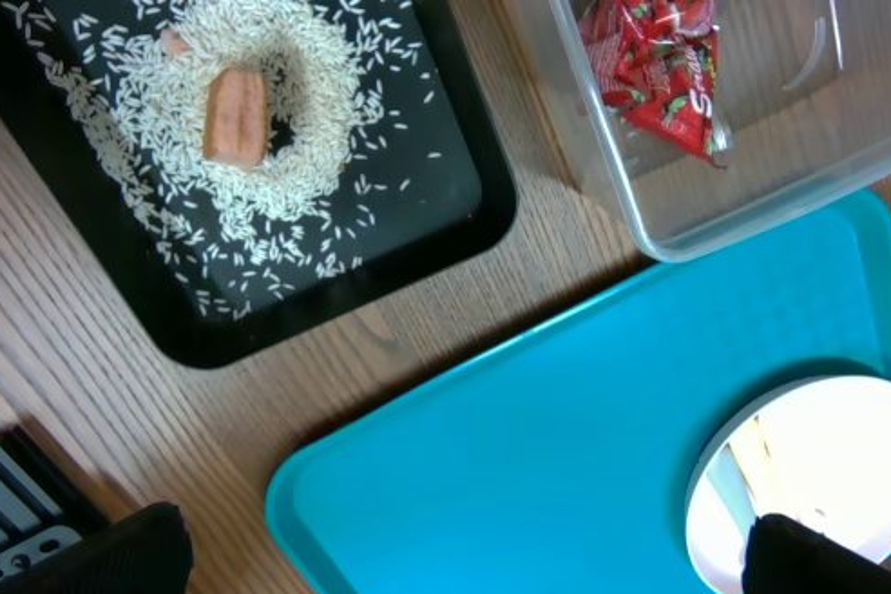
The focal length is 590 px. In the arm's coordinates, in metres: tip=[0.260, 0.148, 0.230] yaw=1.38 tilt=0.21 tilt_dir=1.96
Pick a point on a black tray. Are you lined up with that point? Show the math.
Black tray: pixel (433, 236)
Going straight down, the gripper lands at: (392, 244)
Error right in the picture ~ 0.022 m
Error up in the picture ~ 0.003 m
Picture right, in the arm's axes = (cos(yaw), sin(yaw)) = (cos(1.38), sin(1.38)) = (0.190, 0.982)
Picture up, in the arm's axes = (-sin(yaw), cos(yaw)) = (-0.982, 0.190)
Move = error right * picture right + error up * picture up = 0.022 * (0.190, 0.982) + 0.003 * (-0.982, 0.190) = (0.001, 0.022) m
Goal = tip + move = (0.260, 0.148) + (0.001, 0.022) = (0.261, 0.170) m
Distance to move = sqrt(0.001**2 + 0.022**2) = 0.022 m
Lined up (within 0.02 m)? 0.022 >= 0.02, so no
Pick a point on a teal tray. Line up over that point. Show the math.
Teal tray: pixel (477, 517)
Going straight down, the gripper lands at: (392, 244)
Error right in the picture ~ 0.048 m
Error up in the picture ~ -0.182 m
Picture right, in the arm's axes = (cos(yaw), sin(yaw)) = (cos(1.38), sin(1.38)) = (0.190, 0.982)
Picture up, in the arm's axes = (-sin(yaw), cos(yaw)) = (-0.982, 0.190)
Move = error right * picture right + error up * picture up = 0.048 * (0.190, 0.982) + (-0.182) * (-0.982, 0.190) = (0.188, 0.013) m
Goal = tip + move = (0.260, 0.148) + (0.188, 0.013) = (0.448, 0.161) m
Distance to move = sqrt(0.188**2 + 0.013**2) = 0.188 m
Already lined up (within 0.02 m)? 0.188 >= 0.02, so no
